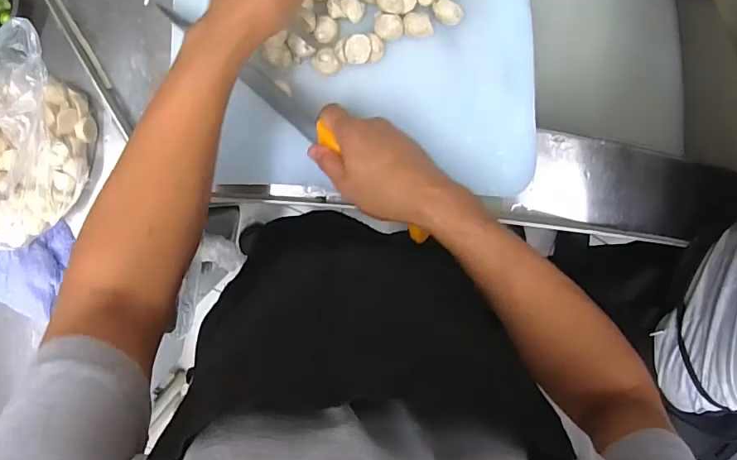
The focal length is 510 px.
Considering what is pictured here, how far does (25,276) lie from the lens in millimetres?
508

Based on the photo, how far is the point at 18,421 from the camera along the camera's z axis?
0.21 meters

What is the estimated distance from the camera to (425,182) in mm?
398

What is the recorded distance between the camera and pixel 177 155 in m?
0.34

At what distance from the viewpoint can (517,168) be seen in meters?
0.53

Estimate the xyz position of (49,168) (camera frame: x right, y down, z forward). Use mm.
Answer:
(-334, -74, 463)

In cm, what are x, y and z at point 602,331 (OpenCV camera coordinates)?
(18.3, 7.0, 35.5)

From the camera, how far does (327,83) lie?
1.657 feet

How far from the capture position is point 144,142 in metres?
0.34

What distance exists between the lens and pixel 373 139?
1.355 ft

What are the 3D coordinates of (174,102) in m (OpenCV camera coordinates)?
(-0.137, -0.096, 0.345)

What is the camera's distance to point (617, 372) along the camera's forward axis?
337 millimetres

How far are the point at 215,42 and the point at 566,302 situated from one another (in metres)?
0.33
